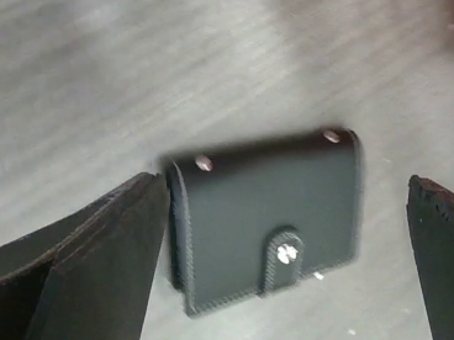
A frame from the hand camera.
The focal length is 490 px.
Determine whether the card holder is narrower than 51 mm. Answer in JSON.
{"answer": false}
